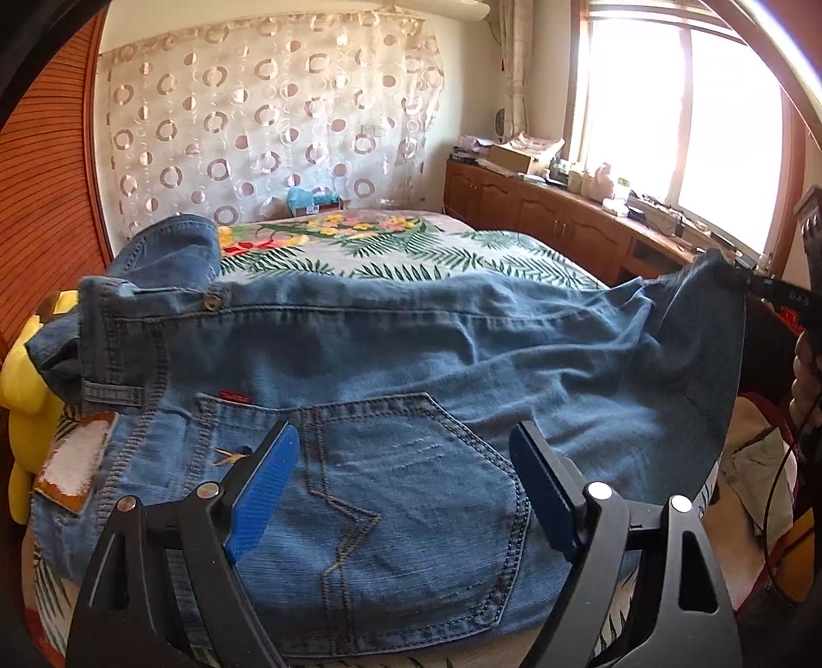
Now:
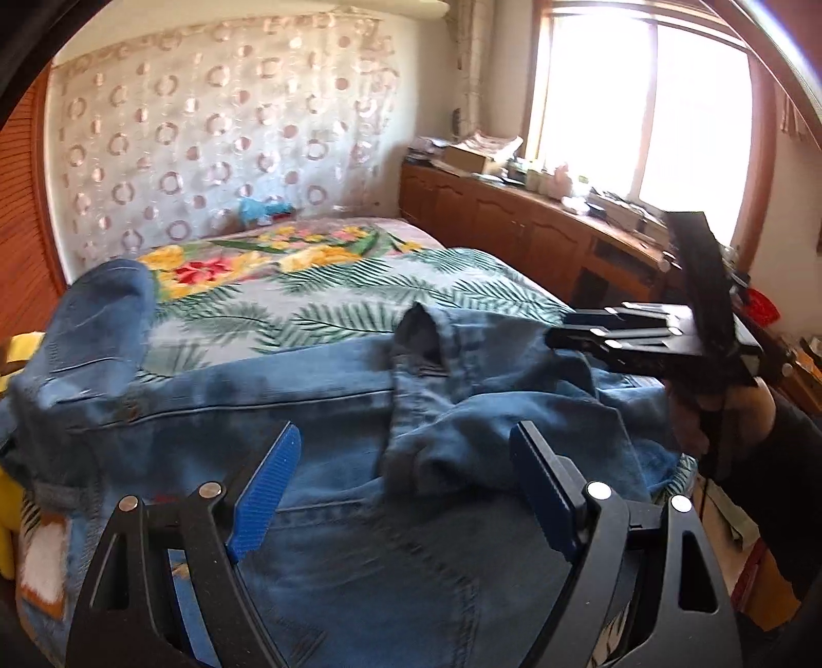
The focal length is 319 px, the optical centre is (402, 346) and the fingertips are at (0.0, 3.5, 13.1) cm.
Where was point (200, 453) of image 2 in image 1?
[274, 352]
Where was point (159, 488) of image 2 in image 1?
[226, 384]
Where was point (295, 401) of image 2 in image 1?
[369, 308]
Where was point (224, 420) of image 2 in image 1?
[304, 319]
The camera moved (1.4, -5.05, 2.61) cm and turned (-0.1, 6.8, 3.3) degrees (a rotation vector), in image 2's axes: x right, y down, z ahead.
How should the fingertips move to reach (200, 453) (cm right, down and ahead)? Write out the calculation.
Same point in image 1: (274, 352)
Lens distortion: too large to triangulate
Depth ≈ 13.8 cm
Right of the camera ≈ -10.9 cm
Down from the camera ≈ 5.7 cm
Offset = (right, down, depth) - fingertips = (-10.9, 5.7, 13.8) - (0.0, 3.5, 13.1) = (-10.9, 2.2, 0.7) cm
Would the fingertips close on that exact spot? no
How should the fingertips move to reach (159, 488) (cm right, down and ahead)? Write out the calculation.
Same point in image 1: (226, 384)
Lens distortion: too large to triangulate
Depth ≈ 12.2 cm
Right of the camera ≈ -13.3 cm
Down from the camera ≈ 7.8 cm
Offset = (right, down, depth) - fingertips = (-13.3, 7.8, 12.2) - (0.0, 3.5, 13.1) = (-13.3, 4.3, -0.9) cm
Would the fingertips close on that exact spot? no
